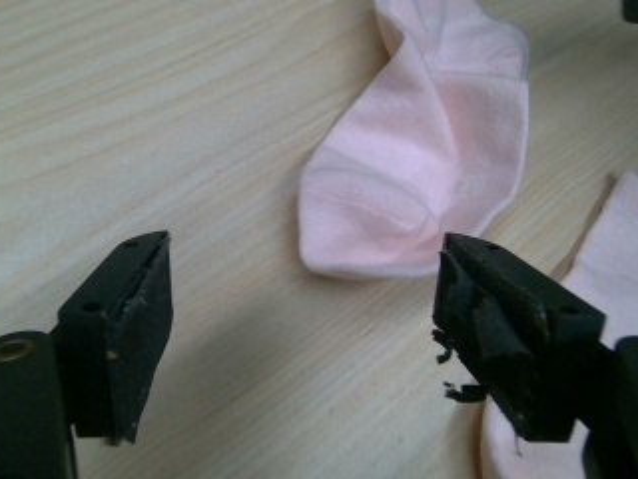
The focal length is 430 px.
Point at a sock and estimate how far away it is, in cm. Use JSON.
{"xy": [411, 172], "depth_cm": 17.3}
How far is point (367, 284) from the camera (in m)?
0.16
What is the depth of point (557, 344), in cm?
6.6
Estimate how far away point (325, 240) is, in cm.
14.2
